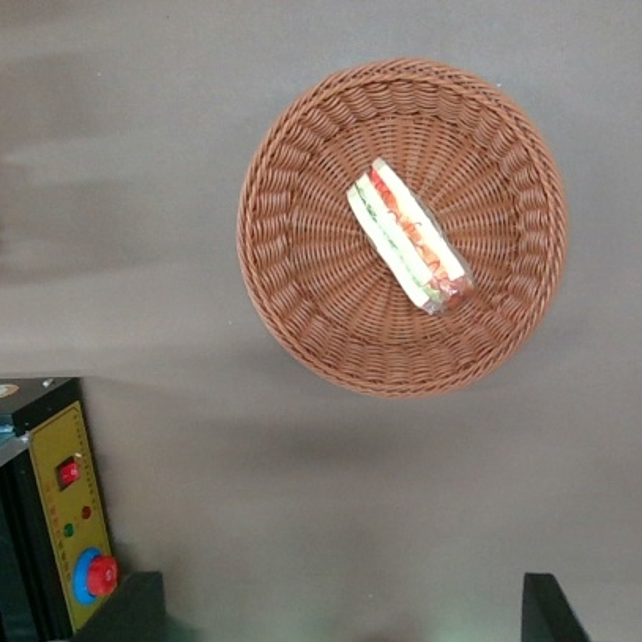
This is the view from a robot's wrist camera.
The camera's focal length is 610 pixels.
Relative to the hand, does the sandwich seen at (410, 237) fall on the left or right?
Going by the photo, right.
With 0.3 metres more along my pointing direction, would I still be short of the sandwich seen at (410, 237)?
yes
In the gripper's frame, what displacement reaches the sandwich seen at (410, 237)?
It's 0.028 metres right, 0.116 metres up and 0.360 metres forward.
